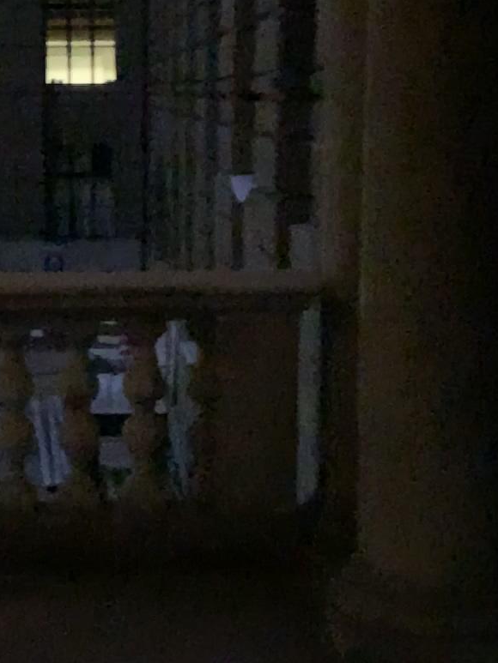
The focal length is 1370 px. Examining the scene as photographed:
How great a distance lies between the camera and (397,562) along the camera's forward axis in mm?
3951

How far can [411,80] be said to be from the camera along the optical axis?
12.2 ft

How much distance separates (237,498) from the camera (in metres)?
4.66

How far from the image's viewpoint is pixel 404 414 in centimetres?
386

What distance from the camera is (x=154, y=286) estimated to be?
4.56m

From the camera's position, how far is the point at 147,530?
184 inches

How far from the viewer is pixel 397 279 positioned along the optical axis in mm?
3801
